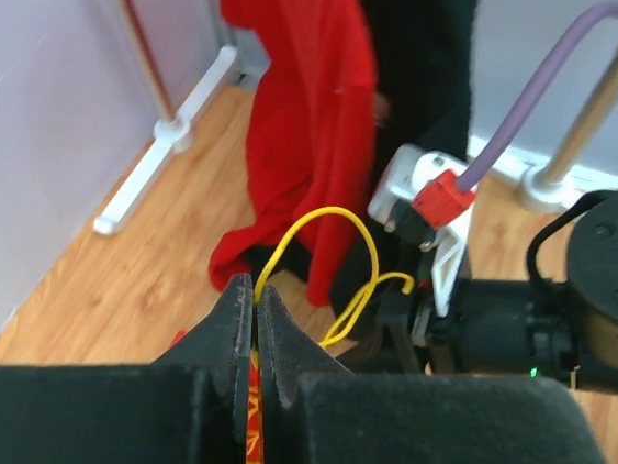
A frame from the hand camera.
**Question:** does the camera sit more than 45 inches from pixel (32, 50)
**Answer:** no

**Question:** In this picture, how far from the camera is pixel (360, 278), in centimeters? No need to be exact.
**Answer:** Around 35 centimeters.

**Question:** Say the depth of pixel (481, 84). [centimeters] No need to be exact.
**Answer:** It's 65 centimeters away.

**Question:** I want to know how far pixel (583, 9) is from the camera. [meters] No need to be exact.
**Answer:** That's 0.53 meters.

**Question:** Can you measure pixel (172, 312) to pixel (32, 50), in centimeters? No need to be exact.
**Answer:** 33 centimeters or so.

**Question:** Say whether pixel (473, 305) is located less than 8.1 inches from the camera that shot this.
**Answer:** no

